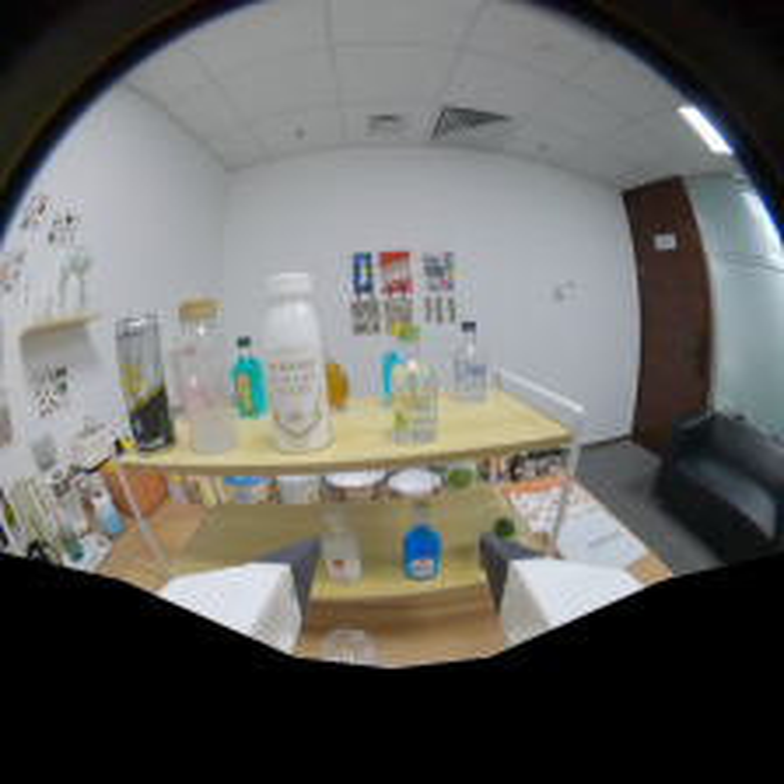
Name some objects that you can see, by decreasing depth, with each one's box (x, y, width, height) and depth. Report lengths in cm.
1. wall poster: [378, 252, 35, 46], 192.3 cm
2. bowl: [388, 469, 53, 28], 74.3 cm
3. bowl: [326, 472, 59, 28], 70.1 cm
4. clear glass bottle: [326, 354, 24, 59], 35.4 cm
5. clear glass bottle: [382, 322, 20, 88], 34.7 cm
6. clear glass bottle: [455, 322, 31, 80], 34.6 cm
7. blue bottle: [231, 336, 35, 84], 34.2 cm
8. blue bottle: [402, 500, 39, 81], 28.4 cm
9. clear glass bottle: [322, 508, 38, 76], 28.0 cm
10. clear drinking glass: [318, 630, 64, 35], 25.2 cm
11. clear glass bottle: [388, 326, 50, 118], 24.4 cm
12. clear glass bottle: [175, 298, 63, 157], 22.9 cm
13. white bottle: [262, 273, 70, 179], 22.7 cm
14. black can: [116, 315, 59, 140], 21.5 cm

